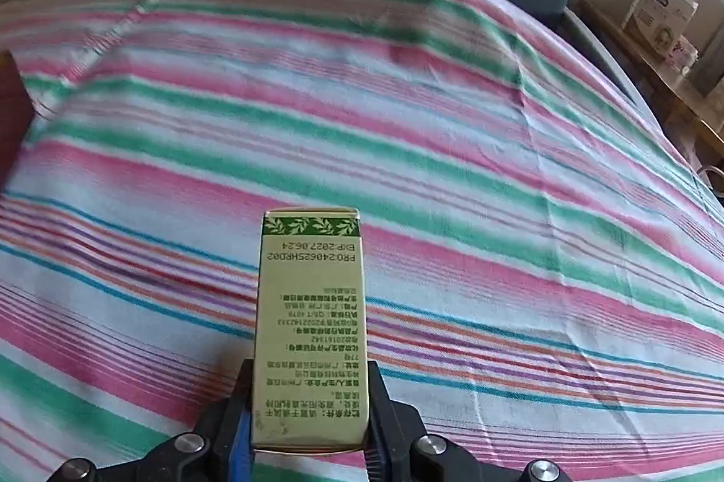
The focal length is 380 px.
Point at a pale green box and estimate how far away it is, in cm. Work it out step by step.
Pixel: (308, 328)
Opposite edges: (256, 330), (366, 330)
Size in pixels = 366 − 256 = 110 px
Physical size ≈ 3.0 cm
Distance from the camera = focal length × physical size ÷ size in pixels = 380 × 3.0 ÷ 110 = 10.4 cm
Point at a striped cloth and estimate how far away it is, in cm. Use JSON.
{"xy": [497, 186], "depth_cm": 21.7}
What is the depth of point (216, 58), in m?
0.242
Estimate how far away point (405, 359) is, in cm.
15.7
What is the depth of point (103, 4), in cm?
28.6
